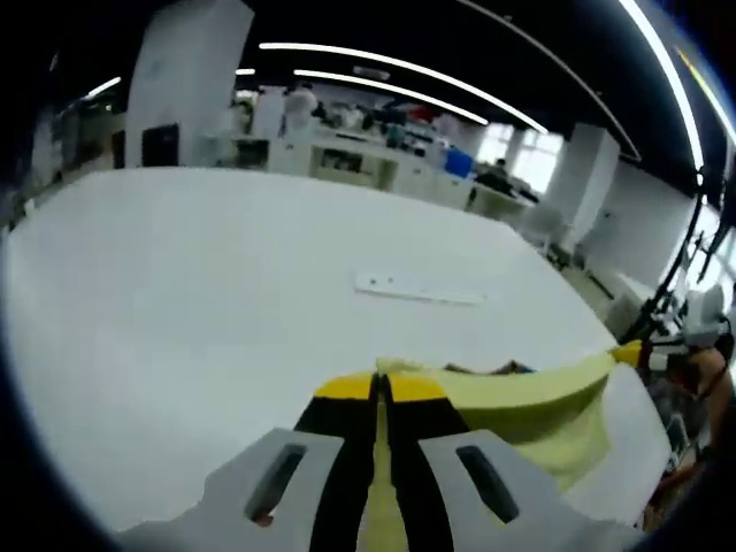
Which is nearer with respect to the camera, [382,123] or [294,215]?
[294,215]

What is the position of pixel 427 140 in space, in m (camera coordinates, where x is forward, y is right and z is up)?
(5.244, 1.203, 3.101)

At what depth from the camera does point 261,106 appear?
1.607 metres

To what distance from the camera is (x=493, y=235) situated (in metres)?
0.828

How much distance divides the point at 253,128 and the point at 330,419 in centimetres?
236.1

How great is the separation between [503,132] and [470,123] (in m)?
0.903

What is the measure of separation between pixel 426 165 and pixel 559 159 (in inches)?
149.37

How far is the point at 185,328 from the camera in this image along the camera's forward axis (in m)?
0.221

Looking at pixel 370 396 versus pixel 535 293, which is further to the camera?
pixel 535 293

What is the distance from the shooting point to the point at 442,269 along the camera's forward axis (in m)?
0.494

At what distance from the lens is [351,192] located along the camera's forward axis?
79.4cm

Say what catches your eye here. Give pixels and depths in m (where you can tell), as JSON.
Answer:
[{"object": "white table", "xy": [207, 299], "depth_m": 0.270}, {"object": "thin white strip", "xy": [420, 290], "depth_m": 0.412}, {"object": "pale yellow garment", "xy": [541, 397]}]

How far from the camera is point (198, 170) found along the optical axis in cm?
71.2

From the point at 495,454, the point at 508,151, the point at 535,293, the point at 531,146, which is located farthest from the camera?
the point at 508,151

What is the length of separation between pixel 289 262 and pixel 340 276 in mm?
90

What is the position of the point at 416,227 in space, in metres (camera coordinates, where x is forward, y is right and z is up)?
(0.666, 0.109, 0.117)

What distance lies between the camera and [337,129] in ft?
15.394

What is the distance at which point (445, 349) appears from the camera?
311 millimetres
